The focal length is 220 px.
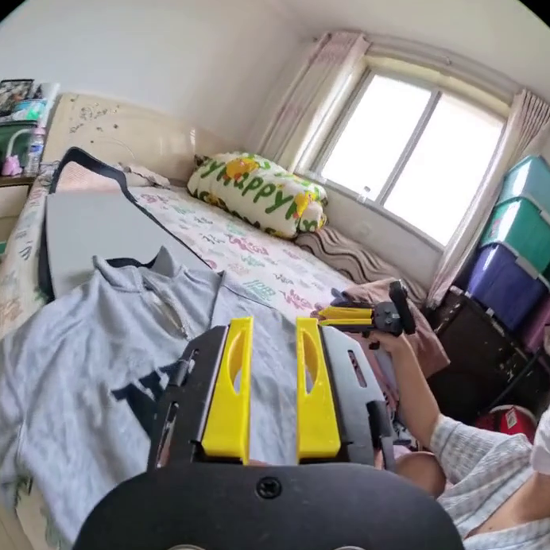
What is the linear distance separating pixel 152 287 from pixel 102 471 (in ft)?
1.262

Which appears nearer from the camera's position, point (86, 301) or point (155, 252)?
point (86, 301)

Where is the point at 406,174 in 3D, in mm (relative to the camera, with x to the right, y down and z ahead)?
(1115, -905, 1662)

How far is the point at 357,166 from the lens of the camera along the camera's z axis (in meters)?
1.891

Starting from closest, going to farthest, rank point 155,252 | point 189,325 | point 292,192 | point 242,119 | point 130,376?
point 130,376
point 189,325
point 155,252
point 292,192
point 242,119

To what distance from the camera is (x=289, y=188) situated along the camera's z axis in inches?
58.01

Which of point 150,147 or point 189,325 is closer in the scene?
point 189,325

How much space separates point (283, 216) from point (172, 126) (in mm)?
1320

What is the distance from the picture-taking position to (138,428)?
0.646ft

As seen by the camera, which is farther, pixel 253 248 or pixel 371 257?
pixel 371 257

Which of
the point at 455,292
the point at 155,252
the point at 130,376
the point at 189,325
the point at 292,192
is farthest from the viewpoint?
the point at 292,192

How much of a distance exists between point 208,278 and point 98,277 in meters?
0.289

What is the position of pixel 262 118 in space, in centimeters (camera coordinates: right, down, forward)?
(-12.4, -166.0, 207.1)

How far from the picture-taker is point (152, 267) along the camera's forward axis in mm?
525

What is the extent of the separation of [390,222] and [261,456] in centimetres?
179.7

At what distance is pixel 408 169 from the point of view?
1.646 metres

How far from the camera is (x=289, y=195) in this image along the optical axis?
1458 mm

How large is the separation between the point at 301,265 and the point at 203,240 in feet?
1.745

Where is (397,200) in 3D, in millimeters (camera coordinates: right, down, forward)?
(1037, -666, 1719)

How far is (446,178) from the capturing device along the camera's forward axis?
1.472 meters

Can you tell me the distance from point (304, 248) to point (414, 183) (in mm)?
1137

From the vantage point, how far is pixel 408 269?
1.526 meters

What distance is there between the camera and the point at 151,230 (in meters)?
0.783
